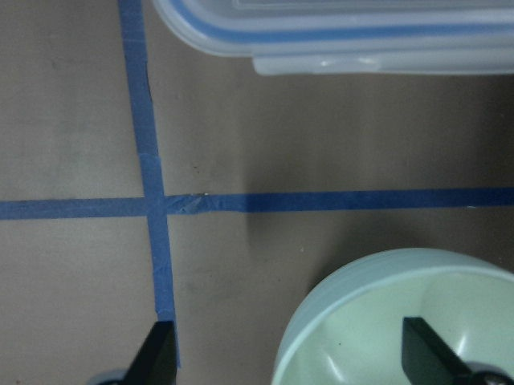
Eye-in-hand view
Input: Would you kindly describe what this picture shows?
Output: A close view from a gripper camera shows a grey surface marked with crossing strips of tape, with a pale, rounded bowl-like dish at the lower right, part of a clear plastic container or lid at the top, and dark gripper fingertips at the bottom edge.
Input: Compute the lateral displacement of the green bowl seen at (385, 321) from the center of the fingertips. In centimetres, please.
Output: Estimate: 5.8 cm to the right.
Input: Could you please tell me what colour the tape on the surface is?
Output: Dark blue
